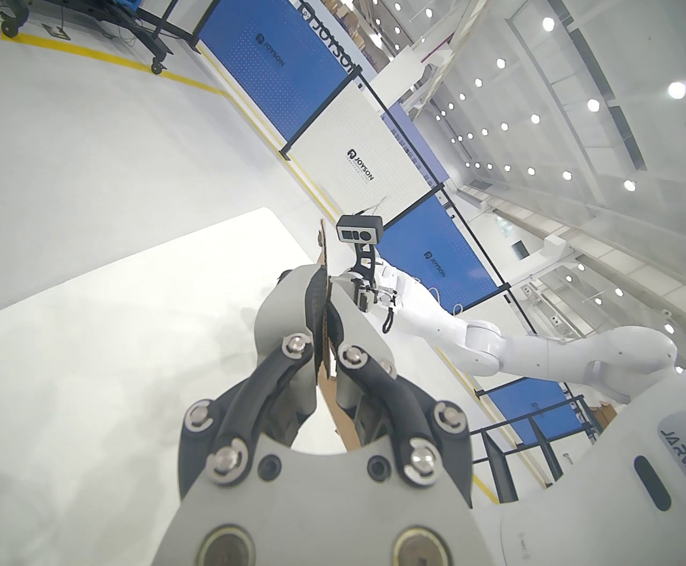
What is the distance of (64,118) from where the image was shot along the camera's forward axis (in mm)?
1025

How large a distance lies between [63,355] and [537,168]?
700.8 cm

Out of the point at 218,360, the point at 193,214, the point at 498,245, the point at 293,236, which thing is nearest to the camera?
the point at 218,360

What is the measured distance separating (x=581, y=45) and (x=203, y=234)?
5066 millimetres

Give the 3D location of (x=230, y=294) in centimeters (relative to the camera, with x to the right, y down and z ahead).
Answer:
(-16.9, 1.2, 44.4)

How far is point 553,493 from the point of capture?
0.379 meters

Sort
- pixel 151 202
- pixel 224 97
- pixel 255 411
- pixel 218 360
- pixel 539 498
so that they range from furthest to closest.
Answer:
pixel 224 97, pixel 151 202, pixel 539 498, pixel 218 360, pixel 255 411

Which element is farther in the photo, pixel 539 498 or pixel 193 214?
pixel 193 214

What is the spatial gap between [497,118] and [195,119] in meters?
5.824

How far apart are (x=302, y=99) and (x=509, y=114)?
445.4 centimetres

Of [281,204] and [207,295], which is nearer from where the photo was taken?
[207,295]

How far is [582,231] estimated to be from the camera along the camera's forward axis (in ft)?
15.198

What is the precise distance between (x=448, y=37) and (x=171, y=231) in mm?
5316

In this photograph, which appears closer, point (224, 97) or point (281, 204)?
point (281, 204)

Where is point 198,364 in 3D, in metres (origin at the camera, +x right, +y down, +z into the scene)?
(-0.173, 0.103, 0.337)

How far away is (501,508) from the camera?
0.447 metres

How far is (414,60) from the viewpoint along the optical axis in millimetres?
3971

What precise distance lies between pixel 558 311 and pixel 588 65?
4.038 meters

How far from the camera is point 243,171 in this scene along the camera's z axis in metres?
2.044

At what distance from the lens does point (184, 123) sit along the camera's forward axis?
1.748 metres

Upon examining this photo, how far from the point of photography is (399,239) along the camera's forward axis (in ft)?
9.869

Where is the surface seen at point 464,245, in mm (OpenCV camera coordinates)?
(1509, -459, 2788)

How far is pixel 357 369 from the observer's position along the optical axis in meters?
0.081
